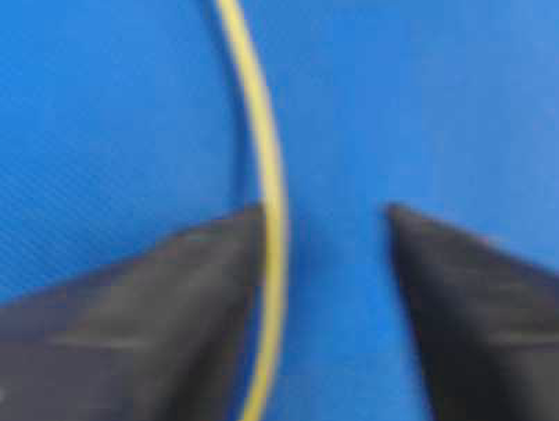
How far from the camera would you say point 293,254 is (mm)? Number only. 170
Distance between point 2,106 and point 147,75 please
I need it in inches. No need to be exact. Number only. 1
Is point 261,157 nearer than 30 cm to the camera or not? yes
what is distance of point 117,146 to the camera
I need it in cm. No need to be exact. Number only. 15
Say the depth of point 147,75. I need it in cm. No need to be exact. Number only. 15
